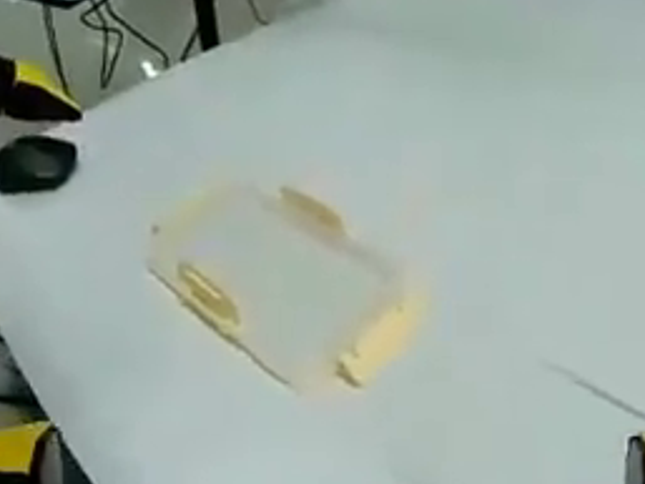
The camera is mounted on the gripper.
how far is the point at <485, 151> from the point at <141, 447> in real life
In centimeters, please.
35.5 cm
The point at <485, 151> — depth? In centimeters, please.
44.2 cm
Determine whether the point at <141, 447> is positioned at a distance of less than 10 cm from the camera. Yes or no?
no
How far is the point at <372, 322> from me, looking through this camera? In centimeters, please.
31.9 cm
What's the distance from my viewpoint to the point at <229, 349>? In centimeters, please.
31.0 cm
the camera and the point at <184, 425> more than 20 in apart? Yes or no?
no
